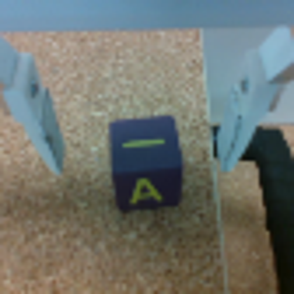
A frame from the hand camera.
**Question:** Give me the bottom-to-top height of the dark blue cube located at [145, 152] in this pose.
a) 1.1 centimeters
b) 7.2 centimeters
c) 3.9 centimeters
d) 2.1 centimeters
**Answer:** c)

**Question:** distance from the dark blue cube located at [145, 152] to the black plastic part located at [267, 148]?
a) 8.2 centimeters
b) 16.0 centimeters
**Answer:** b)

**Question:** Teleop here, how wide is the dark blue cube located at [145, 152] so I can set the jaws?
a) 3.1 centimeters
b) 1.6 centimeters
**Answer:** a)

